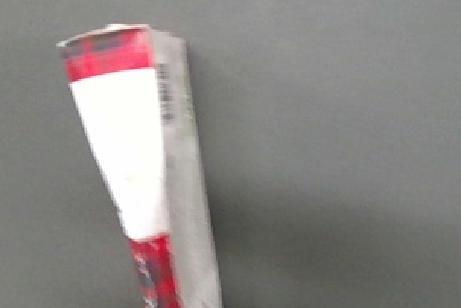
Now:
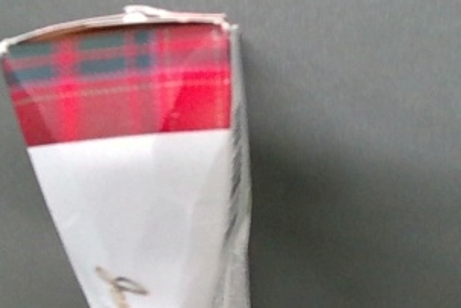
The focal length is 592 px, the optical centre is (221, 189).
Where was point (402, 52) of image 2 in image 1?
[261, 59]
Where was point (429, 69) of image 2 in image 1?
[276, 67]
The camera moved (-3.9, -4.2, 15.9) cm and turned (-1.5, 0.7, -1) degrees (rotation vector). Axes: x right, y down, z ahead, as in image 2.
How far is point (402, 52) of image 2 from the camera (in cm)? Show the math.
Same point in image 1: (261, 59)
Lens distortion: small
Corrected for the turn = (261, 59) rotated by (1.5, -0.7, 1) degrees = (256, 43)
Disparity in x = 256 - 402 = -146 px
Pixels from centre = 256 - 221 = 35 px
Depth = (focal length * move right - pixels from centre * move ahead) / disparity = (592 * (-3.9) - 35 * 15.9) / (-146) = (-2308.8 - 556.5) / (-146) = -2865.3 / (-146) = 19.6 cm
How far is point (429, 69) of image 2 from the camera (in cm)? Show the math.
Same point in image 1: (276, 67)
Lens distortion: small
Corrected for the turn = (276, 67) rotated by (1.5, -0.7, 1) degrees = (271, 52)
Disparity in x = 271 - 429 = -158 px
Pixels from centre = 271 - 221 = 50 px
Depth = (focal length * move right - pixels from centre * move ahead) / disparity = (592 * (-3.9) - 50 * 15.9) / (-158) = (-2308.8 - 795) / (-158) = -3103.8 / (-158) = 19.6 cm
